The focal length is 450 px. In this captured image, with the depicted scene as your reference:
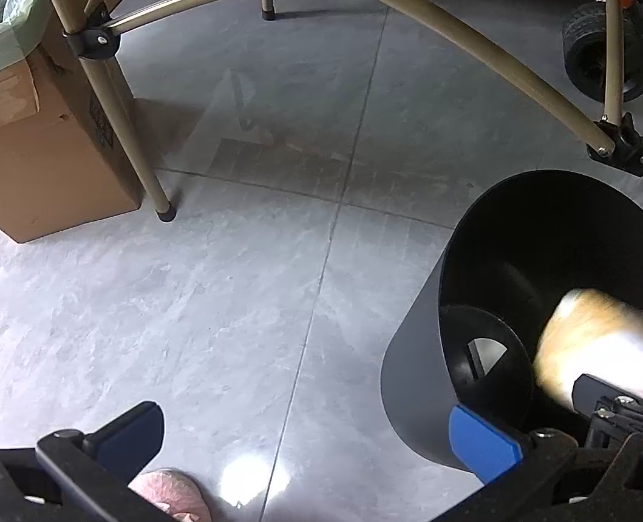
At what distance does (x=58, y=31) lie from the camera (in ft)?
1.080

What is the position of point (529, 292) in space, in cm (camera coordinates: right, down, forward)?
(20.9, 2.9, 42.0)

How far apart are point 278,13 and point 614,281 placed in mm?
699

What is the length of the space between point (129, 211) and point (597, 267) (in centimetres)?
55.5

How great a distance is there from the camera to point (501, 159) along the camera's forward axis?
0.623 m

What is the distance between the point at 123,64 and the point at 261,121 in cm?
30.2

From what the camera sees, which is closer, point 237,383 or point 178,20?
point 237,383

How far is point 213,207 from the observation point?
0.581 metres

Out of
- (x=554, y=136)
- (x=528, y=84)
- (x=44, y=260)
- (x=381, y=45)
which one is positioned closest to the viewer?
(x=528, y=84)

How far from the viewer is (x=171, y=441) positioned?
1.531 ft

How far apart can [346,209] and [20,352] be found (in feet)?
1.561

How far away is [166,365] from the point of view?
0.500 meters

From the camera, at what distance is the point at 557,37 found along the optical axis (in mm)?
750

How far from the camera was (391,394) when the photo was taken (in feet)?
1.357

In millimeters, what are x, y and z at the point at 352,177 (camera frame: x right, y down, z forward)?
(42, -112, 602)

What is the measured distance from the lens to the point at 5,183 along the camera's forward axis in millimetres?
428

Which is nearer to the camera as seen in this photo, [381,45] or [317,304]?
[317,304]

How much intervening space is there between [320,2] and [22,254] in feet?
2.191

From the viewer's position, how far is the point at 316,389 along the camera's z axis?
1.627 ft

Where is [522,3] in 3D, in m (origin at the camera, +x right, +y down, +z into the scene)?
(0.430, -0.559, 0.789)

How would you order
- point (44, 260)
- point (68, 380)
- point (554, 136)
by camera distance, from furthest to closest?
1. point (554, 136)
2. point (44, 260)
3. point (68, 380)

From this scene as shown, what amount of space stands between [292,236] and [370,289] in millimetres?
118

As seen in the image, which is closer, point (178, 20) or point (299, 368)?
point (299, 368)
